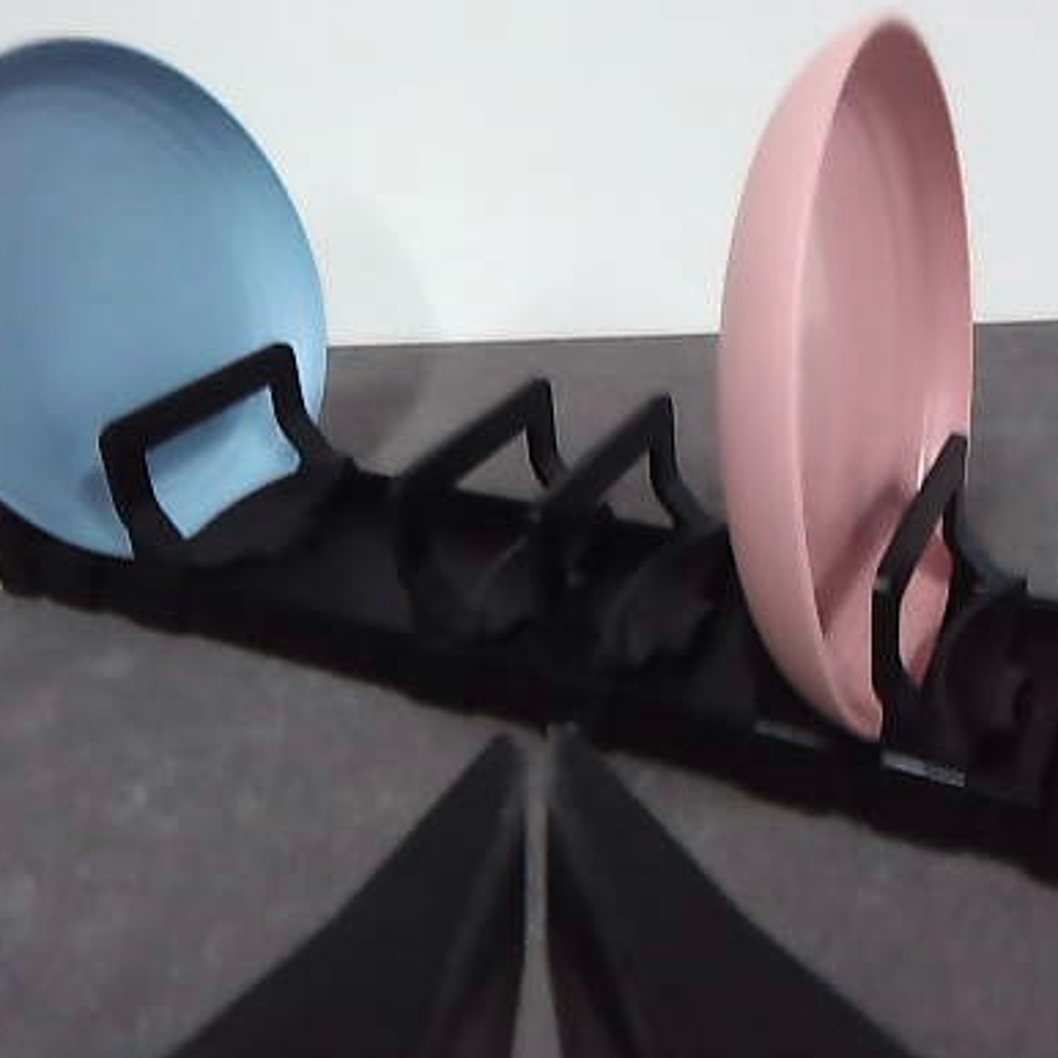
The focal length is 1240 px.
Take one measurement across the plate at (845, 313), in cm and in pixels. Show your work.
True size ≈ 17.2 cm
Edges: (845, 37), (845, 724)
Size in pixels = 724 - 37 = 687 px
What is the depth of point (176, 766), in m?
0.388
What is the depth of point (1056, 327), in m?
0.713
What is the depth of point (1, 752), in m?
0.399
